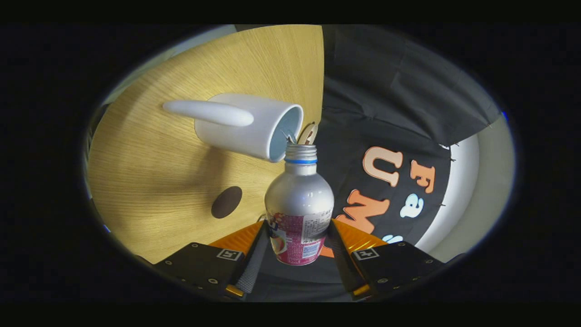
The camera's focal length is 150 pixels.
**What depth would a depth sensor at the camera report for pixel x=304, y=161 in centimeters?**
11.1 centimetres.

**What depth would a depth sensor at the camera report for the bottle at x=299, y=200 in centimeters?**
10.5 centimetres.

**What depth would a depth sensor at the camera report for pixel x=211, y=76 in centimeters?**
8.9 centimetres.

**What depth would a depth sensor at the camera report for pixel x=351, y=256 in centimeters?**
7.1 centimetres.

**What depth would a depth sensor at the camera report for pixel x=184, y=214 in centimeters?**
13.0 centimetres.

**What depth would a depth sensor at the camera report for pixel x=301, y=184 in centimeters?**
11.0 centimetres.

**At what distance from the camera does pixel x=180, y=151 appear in centimeters?**
10.2 centimetres.

**Estimate the camera's range to pixel x=312, y=164. In centimeters, please.**
11.5 centimetres.

